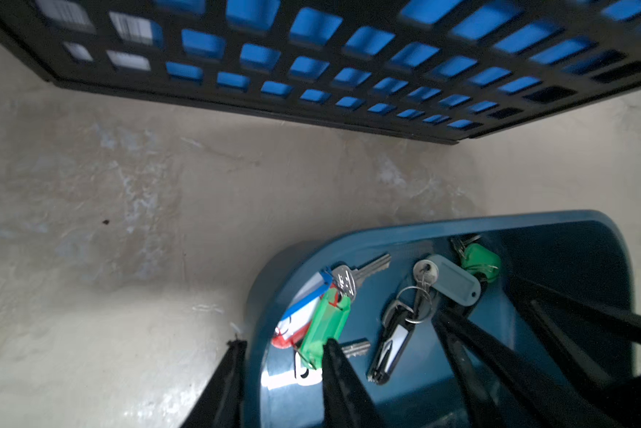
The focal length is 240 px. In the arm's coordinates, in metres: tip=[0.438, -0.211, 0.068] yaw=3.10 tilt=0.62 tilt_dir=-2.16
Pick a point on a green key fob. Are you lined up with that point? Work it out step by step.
Green key fob: pixel (332, 310)
Where the gripper would land if lowered vertically: (257, 311)
Offset right in the image ~ 0.041 m
Offset up in the image ~ 0.000 m
Image right, in the arm's axes = (cos(yaw), sin(yaw)) = (cos(3.10), sin(3.10)) = (-0.999, 0.042)
Image up, in the arm's axes = (-sin(yaw), cos(yaw)) = (-0.042, -0.999)
Move = offset right * image right + offset up * image up = 0.041 * (-0.999, 0.042) + 0.000 * (-0.042, -0.999) = (-0.041, 0.002) m
Target = tip + move = (0.438, -0.211) + (-0.041, 0.002) = (0.397, -0.209) m
Distance to move = sqrt((-0.041)**2 + 0.002**2) = 0.041 m
Lined up (within 0.02 m)? 0.041 >= 0.02, so no
